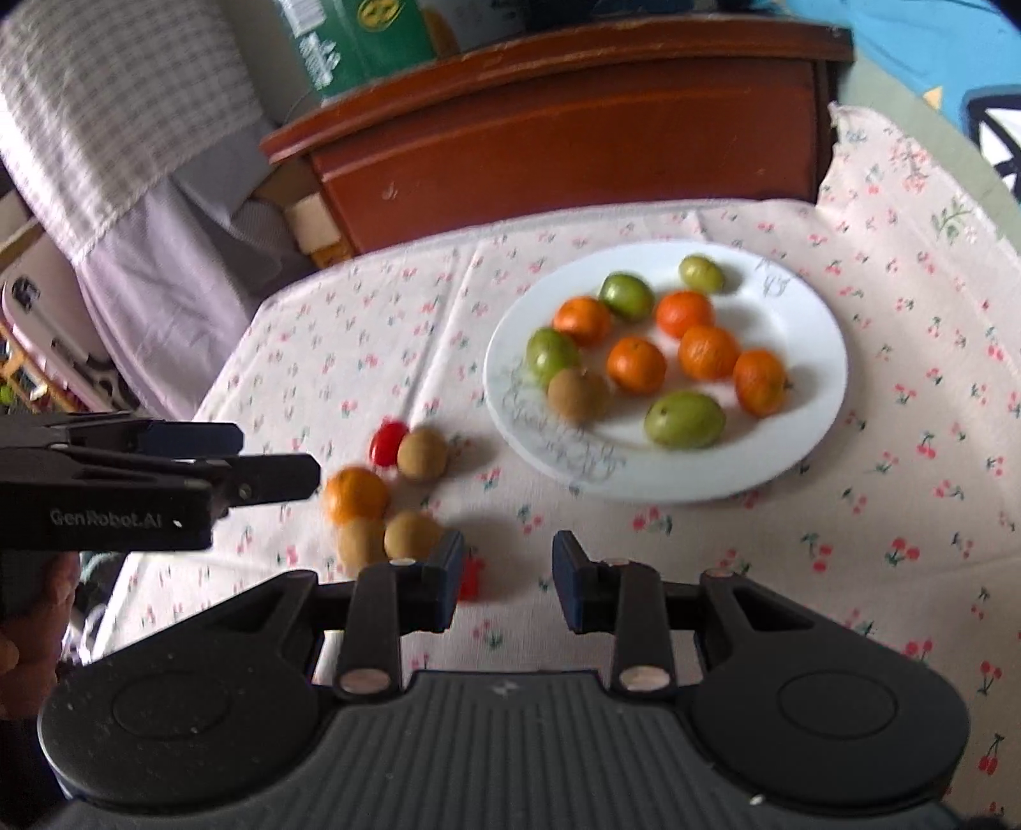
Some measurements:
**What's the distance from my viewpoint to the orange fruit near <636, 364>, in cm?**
23

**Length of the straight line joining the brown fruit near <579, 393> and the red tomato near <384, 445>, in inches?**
4

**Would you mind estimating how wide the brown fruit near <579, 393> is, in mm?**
31

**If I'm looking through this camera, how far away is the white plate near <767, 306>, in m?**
0.25

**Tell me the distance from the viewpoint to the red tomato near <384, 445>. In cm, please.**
26

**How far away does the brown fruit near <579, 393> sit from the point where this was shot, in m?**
0.22

